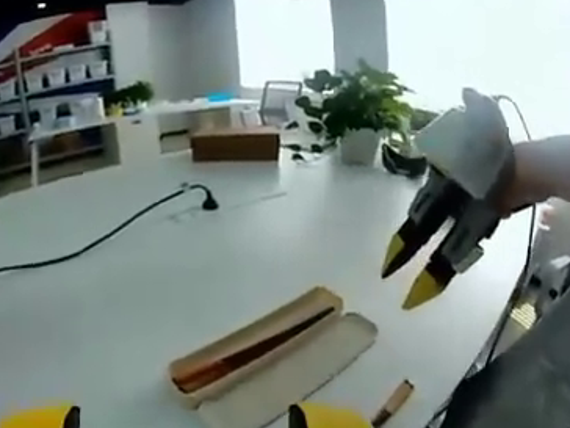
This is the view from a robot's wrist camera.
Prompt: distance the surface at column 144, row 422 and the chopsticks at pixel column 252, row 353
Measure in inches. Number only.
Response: 5.5

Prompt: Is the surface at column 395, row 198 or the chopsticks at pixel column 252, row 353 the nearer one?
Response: chopsticks at pixel column 252, row 353

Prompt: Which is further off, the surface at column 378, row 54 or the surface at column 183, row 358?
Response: surface at column 378, row 54

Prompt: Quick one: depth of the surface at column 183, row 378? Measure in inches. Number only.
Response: 11.8

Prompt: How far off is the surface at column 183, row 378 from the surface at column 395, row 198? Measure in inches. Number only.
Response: 28.6

